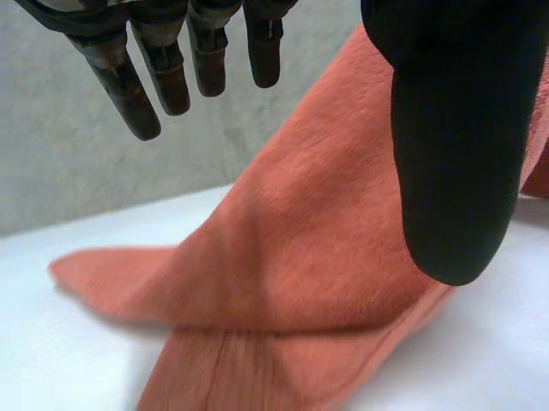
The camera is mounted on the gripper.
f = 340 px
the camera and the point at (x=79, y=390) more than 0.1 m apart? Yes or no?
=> Yes.
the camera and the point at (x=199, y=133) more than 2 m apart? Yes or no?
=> No.
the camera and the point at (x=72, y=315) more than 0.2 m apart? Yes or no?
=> Yes.
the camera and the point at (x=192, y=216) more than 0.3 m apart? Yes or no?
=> Yes.
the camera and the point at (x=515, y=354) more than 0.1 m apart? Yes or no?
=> Yes.
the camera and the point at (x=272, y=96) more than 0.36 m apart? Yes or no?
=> Yes.
